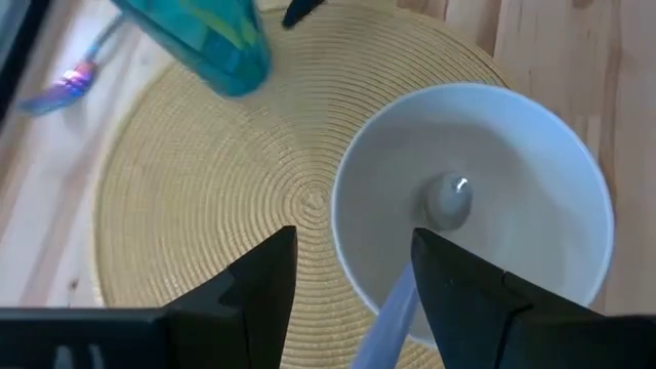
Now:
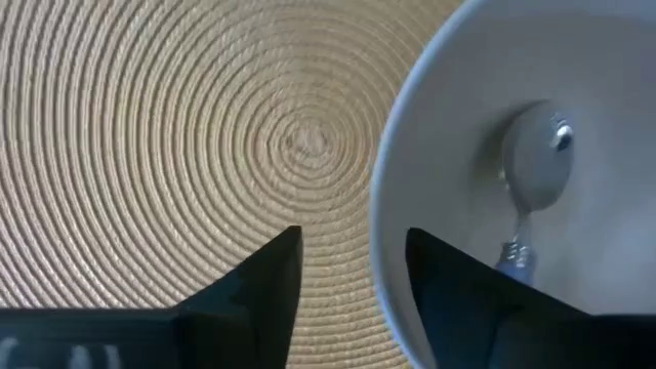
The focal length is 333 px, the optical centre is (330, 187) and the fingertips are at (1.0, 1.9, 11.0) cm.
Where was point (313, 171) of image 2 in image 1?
[317, 218]
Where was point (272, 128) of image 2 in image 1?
[293, 194]
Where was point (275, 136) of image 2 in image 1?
[294, 198]
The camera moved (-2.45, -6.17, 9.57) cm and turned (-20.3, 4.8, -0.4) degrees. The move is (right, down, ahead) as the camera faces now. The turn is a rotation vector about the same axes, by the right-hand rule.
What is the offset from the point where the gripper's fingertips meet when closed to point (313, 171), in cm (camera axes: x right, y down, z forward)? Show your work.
Match in image 1: (317, 218)
Lens distortion: small
Corrected for the turn = (317, 218) rotated by (20.3, -4.8, 0.4) degrees = (288, 97)
Parallax in y = 97 − 171 = -74 px
Pixels from centre = 97 − 187 = -90 px
Depth = (focal length × move down − pixels from centre × move ahead) / parallax = (333 × (-6.17) − (-90) × 9.57) / (-74) = (-2054.61 − (-861.3)) / (-74) = -1193.31 / (-74) = 16.1 cm
Right of the camera = (x − centre x) × depth / focal length = (313 − 330) × 16.1 / 333 = -0.8 cm
Down from the camera = (y − centre y) × depth / focal length = (171 − 187) × 16.1 / 333 = -0.8 cm
From the fingertips = (right, down, depth) − fingertips = (-0.8, -0.8, 16.1) − (1.0, 1.9, 11.0) = (-1.8, -2.7, 5.1) cm
Between the fingers? no
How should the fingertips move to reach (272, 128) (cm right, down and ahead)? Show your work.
Match in image 1: (293, 194)
Lens distortion: small
Corrected for the turn = (293, 194) rotated by (20.3, -4.8, 0.4) degrees = (261, 71)
Parallax in y = 71 − 128 = -57 px
Pixels from centre = 71 − 187 = -116 px
Depth = (focal length × move down − pixels from centre × move ahead) / parallax = (333 × (-6.17) − (-116) × 9.57) / (-57) = (-2054.61 − (-1110.12)) / (-57) = -944.49 / (-57) = 16.6 cm
Right of the camera = (x − centre x) × depth / focal length = (272 − 330) × 16.6 / 333 = -2.9 cm
Down from the camera = (y − centre y) × depth / focal length = (128 − 187) × 16.6 / 333 = -2.9 cm
From the fingertips = (right, down, depth) − fingertips = (-2.9, -2.9, 16.6) − (1.0, 1.9, 11.0) = (-3.9, -4.8, 5.6) cm
Between the fingers? no
